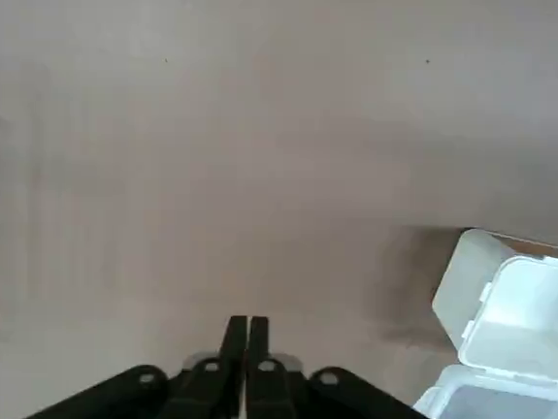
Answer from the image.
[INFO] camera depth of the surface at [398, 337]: 56 centimeters
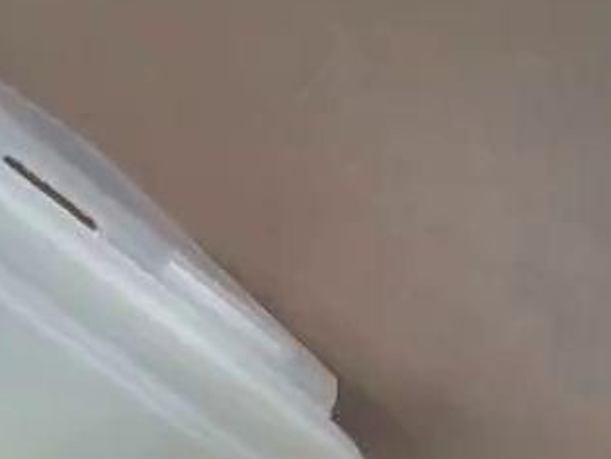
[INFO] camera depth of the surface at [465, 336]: 31 centimeters
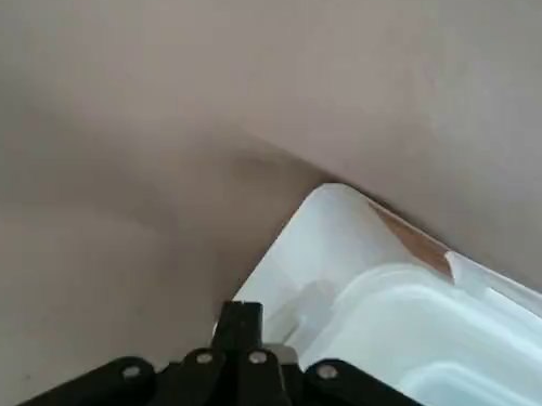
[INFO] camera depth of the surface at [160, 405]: 8 centimeters
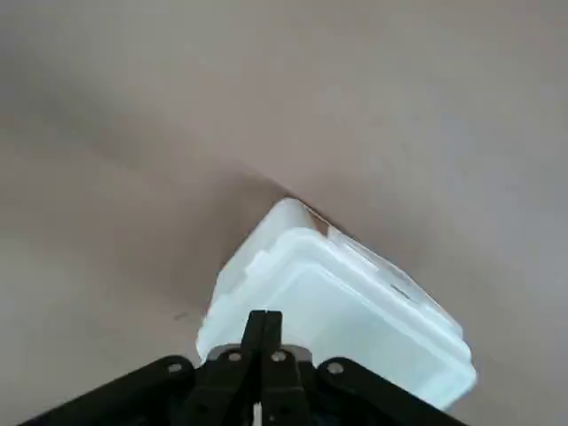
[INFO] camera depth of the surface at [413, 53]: 32 centimeters
